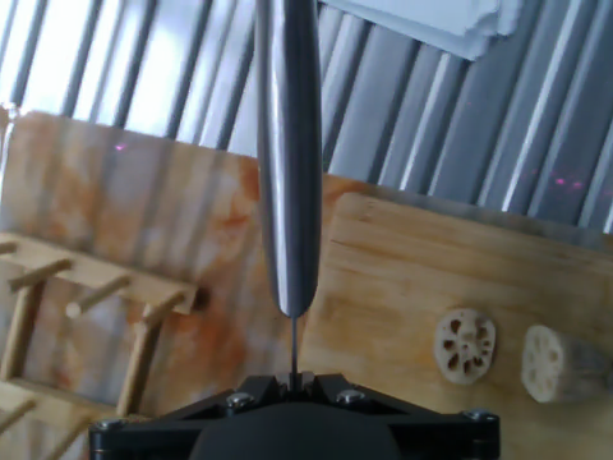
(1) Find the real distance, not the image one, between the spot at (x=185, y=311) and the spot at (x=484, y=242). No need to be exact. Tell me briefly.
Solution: They're about 23 cm apart.
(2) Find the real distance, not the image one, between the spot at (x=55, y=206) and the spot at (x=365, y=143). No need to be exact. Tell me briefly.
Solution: They're about 25 cm apart.
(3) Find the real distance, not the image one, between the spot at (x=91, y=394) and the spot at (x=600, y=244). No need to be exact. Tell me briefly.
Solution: They're about 42 cm apart.
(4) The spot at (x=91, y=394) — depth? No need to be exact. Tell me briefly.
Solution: I'd estimate 46 cm.
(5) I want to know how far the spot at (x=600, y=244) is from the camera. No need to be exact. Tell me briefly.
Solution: 45 cm from the camera.
